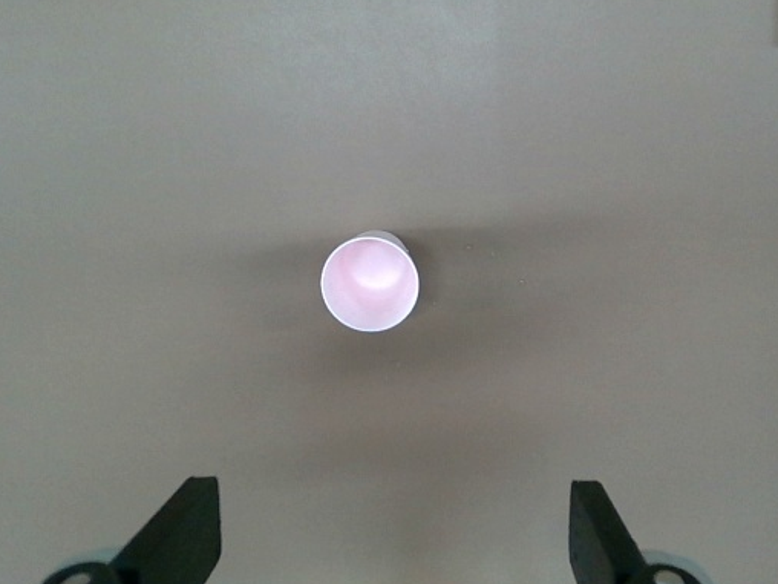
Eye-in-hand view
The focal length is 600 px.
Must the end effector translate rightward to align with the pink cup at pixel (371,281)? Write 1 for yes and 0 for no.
0

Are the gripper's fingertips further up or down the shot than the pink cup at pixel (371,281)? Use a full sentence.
The gripper's fingertips are further down in the shot.

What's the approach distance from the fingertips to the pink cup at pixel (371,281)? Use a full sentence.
The approach depth from the fingertips to the pink cup at pixel (371,281) is about 0.373 meters.

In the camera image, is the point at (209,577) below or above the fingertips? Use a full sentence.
In the camera image, the point at (209,577) is below the fingertips.

